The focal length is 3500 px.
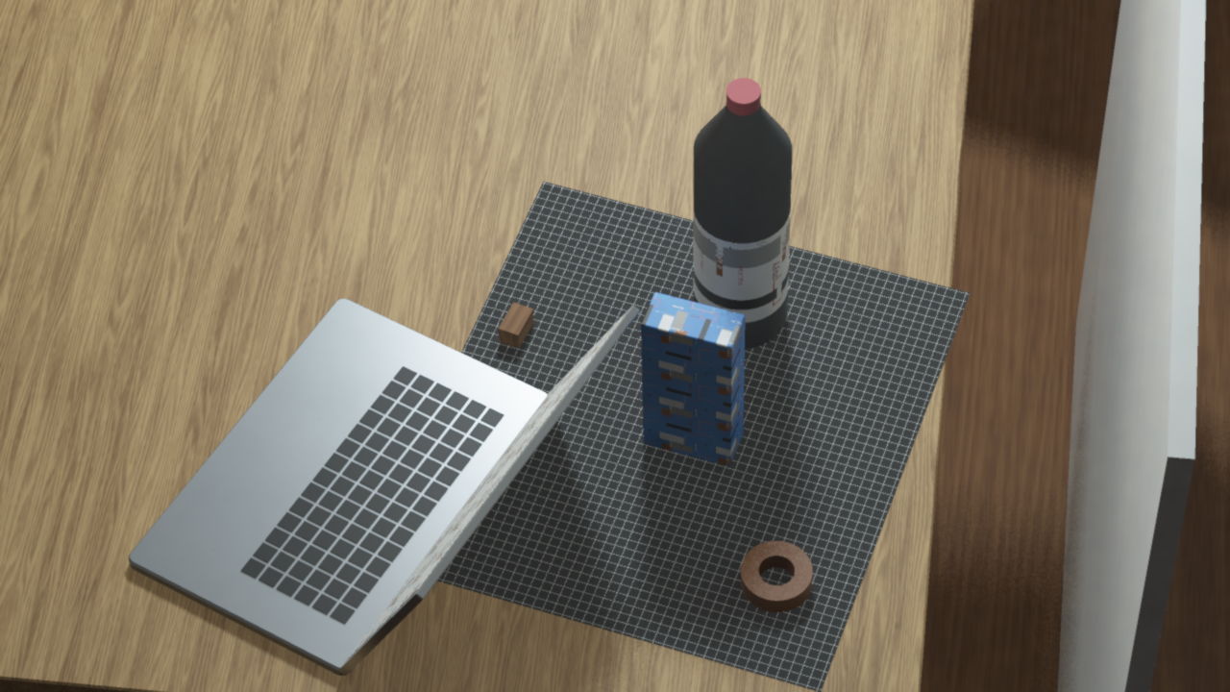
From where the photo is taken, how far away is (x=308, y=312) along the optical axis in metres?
3.292

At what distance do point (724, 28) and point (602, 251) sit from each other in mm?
311

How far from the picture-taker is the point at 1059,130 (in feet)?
14.805

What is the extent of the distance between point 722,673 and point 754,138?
0.466 m

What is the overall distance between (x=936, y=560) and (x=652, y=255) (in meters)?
0.919

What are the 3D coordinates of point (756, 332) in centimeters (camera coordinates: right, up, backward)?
(13.1, 1.3, -323.9)

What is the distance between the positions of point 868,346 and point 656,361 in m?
0.261

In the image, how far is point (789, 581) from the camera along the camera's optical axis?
3.074 metres

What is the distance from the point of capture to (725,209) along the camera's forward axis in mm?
3099

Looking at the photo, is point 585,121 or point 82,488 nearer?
point 82,488

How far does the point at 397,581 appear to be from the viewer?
3.090m

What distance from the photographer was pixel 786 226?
3153 millimetres

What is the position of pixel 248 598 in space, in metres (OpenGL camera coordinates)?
(-0.323, -0.222, -3.082)

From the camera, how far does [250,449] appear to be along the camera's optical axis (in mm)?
3181

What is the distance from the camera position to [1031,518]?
13.595 feet

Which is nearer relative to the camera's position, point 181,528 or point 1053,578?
point 181,528

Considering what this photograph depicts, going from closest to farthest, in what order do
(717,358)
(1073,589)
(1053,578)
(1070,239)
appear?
(717,358)
(1073,589)
(1053,578)
(1070,239)
